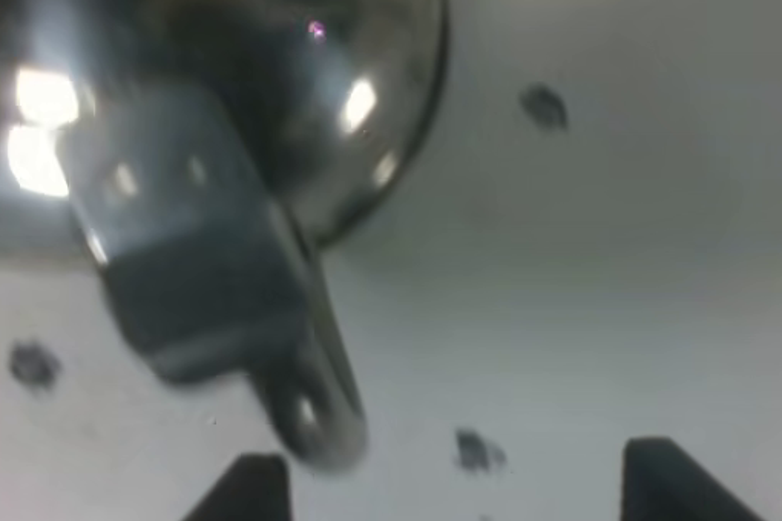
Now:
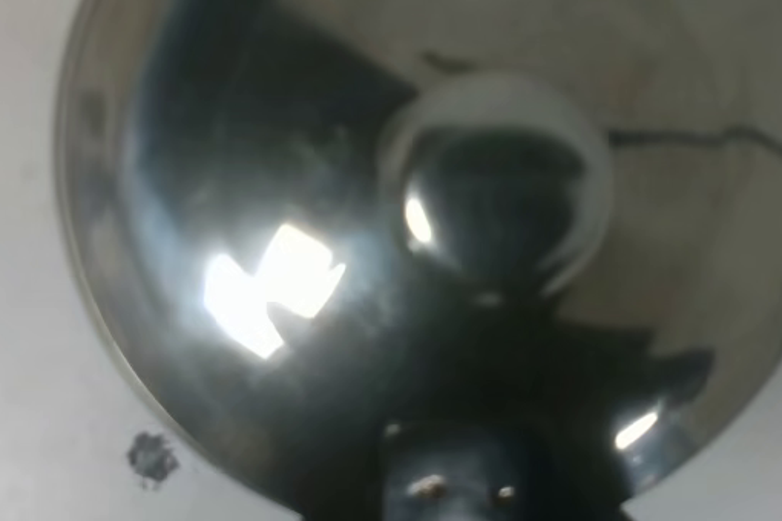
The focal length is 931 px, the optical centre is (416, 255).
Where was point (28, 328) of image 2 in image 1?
out of view
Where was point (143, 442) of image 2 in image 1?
[21, 354]
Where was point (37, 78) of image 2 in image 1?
out of view
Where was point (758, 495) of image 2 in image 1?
[642, 196]
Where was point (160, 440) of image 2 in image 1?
[37, 347]
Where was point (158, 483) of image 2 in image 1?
[52, 390]
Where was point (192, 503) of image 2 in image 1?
[93, 398]
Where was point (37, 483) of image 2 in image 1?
out of view
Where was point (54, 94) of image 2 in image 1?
out of view
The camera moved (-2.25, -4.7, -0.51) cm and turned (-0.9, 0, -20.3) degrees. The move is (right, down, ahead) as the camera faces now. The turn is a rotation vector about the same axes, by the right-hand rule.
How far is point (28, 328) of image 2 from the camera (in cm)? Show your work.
In image 1: out of view, so can't triangulate
Estimated depth ≈ 17.8 cm
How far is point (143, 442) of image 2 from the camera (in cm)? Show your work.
In image 1: (21, 354)
Lens distortion: small
Without the rotation = (21, 354) rotated by (0.9, 0, 20.3) degrees = (14, 197)
Shift in y = 197 - 442 = -245 px
Pixels from centre = 197 - 255 = -58 px
Depth = (focal length × move down - pixels from centre × move ahead) / shift = (931 × (-4.7) - (-58) × (-0.51)) / (-245) = (-4375.7 - 29.58) / (-245) = -4405.28 / (-245) = 18.0 cm
